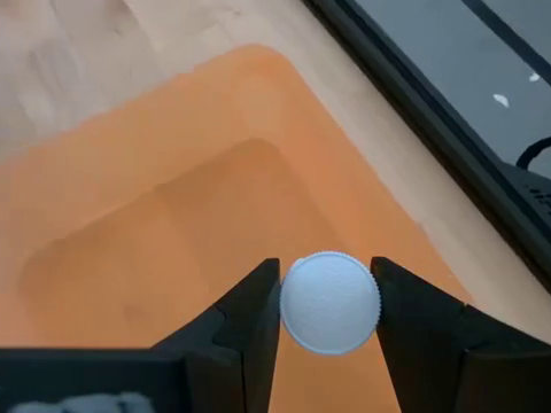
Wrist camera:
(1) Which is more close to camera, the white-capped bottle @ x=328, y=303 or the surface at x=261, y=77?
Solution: The white-capped bottle @ x=328, y=303
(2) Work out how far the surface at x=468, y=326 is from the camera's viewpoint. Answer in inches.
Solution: About 2.5 inches
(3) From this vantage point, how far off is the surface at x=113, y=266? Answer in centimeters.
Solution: About 20.7 centimeters
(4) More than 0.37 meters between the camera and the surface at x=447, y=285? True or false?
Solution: False
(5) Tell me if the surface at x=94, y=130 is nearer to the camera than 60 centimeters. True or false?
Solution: True
